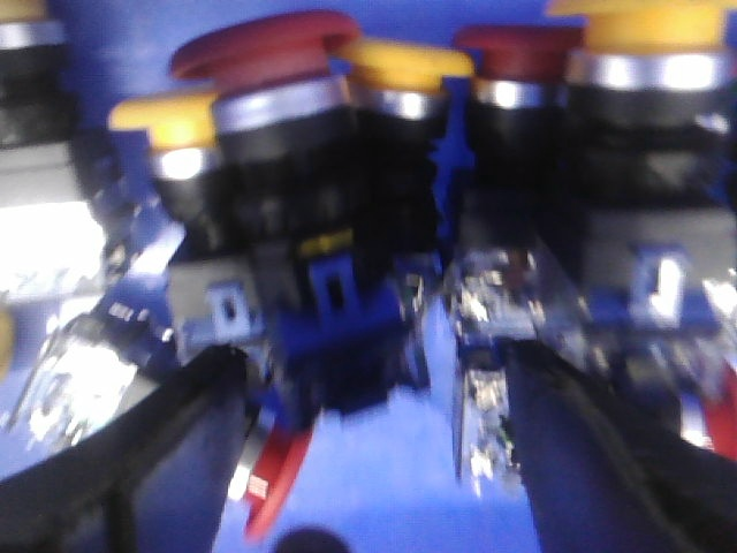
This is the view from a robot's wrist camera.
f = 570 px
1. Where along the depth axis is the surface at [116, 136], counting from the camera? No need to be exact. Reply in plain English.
Looking through the camera, the surface at [116, 136] is about 16 cm away.
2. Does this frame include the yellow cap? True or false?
True.
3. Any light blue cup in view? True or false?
False.
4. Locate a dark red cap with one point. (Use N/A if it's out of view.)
[265, 53]
